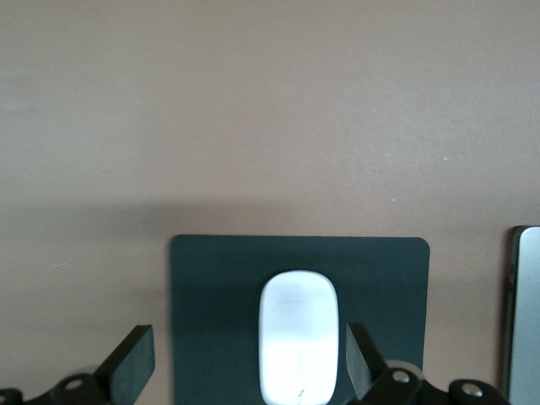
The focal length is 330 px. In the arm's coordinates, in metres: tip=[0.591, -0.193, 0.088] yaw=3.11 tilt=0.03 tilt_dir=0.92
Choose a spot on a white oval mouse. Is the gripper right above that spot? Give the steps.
White oval mouse: at (299, 324)
Going straight down, the gripper lands at: (261, 270)
Gap right in the image: about 0.028 m
Gap up in the image: about -0.038 m
Image right, in the arm's axes = (cos(yaw), sin(yaw)) = (cos(3.11), sin(3.11)) = (-1.000, 0.032)
Image up, in the arm's axes = (-sin(yaw), cos(yaw)) = (-0.032, -1.000)
Move = gap right * image right + gap up * image up = 0.028 * (-1.000, 0.032) + (-0.038) * (-0.032, -1.000) = (-0.027, 0.039) m
New position = tip + move = (0.591, -0.193) + (-0.027, 0.039) = (0.564, -0.154) m
Length of the move = sqrt((-0.027)^2 + 0.039^2) = 0.047 m
Lined up (within 0.02 m)? 0.047 >= 0.02, so no
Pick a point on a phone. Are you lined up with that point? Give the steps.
Phone: at (521, 353)
Going straight down, the gripper lands at: (261, 270)
Gap right in the image: about 0.206 m
Gap up in the image: about -0.070 m
Image right, in the arm's axes = (cos(yaw), sin(yaw)) = (cos(3.11), sin(3.11)) = (-1.000, 0.032)
Image up, in the arm's axes = (-sin(yaw), cos(yaw)) = (-0.032, -1.000)
Move = gap right * image right + gap up * image up = 0.206 * (-1.000, 0.032) + (-0.070) * (-0.032, -1.000) = (-0.204, 0.077) m
New position = tip + move = (0.591, -0.193) + (-0.204, 0.077) = (0.387, -0.116) m
Length of the move = sqrt((-0.204)^2 + 0.077^2) = 0.218 m
Lined up (within 0.02 m)? 0.218 >= 0.02, so no
